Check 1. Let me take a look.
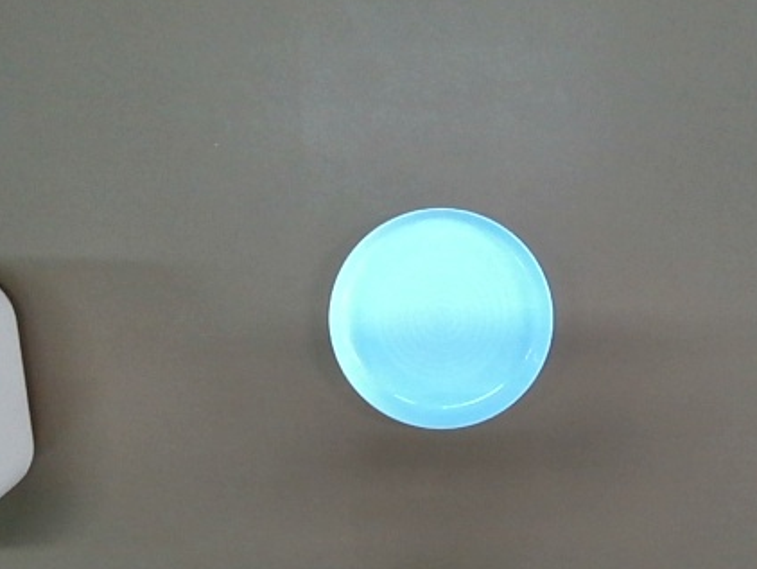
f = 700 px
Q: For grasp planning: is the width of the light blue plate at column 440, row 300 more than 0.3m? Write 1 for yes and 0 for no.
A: 0
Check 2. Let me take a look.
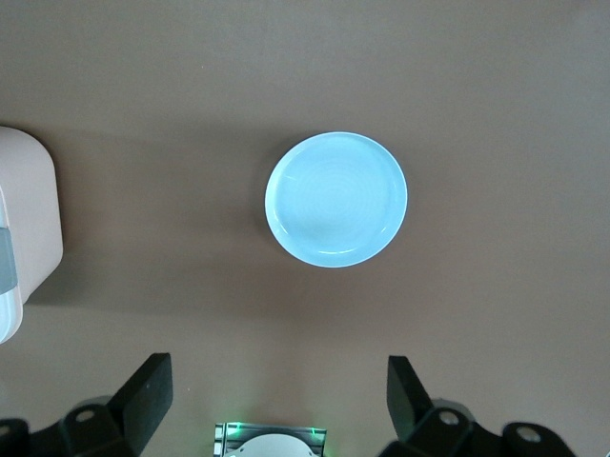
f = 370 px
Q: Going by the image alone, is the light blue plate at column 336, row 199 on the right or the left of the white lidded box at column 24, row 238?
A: Right.
